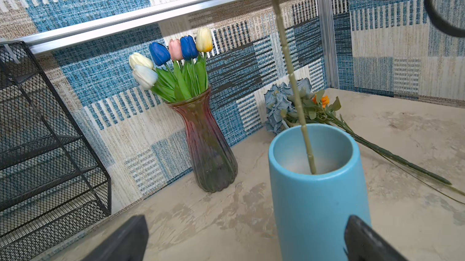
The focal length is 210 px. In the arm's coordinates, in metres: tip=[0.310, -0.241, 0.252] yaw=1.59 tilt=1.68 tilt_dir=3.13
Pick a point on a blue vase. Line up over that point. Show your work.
Blue vase: at (311, 201)
Where the gripper would land: below the image
Offset right in the image ~ 0.038 m
Offset up in the image ~ 0.042 m
Image right, in the arm's axes = (cos(yaw), sin(yaw)) = (cos(1.59), sin(1.59)) = (-0.019, 1.000)
Image up, in the arm's axes = (-sin(yaw), cos(yaw)) = (-1.000, -0.019)
Move = offset right * image right + offset up * image up = 0.038 * (-0.019, 1.000) + 0.042 * (-1.000, -0.019) = (-0.043, 0.037) m
New position = tip + move = (0.310, -0.241) + (-0.043, 0.037) = (0.267, -0.204) m
Distance to move = sqrt((-0.043)**2 + 0.037**2) = 0.057 m
Already lined up (within 0.02 m)? 0.057 >= 0.02, so no
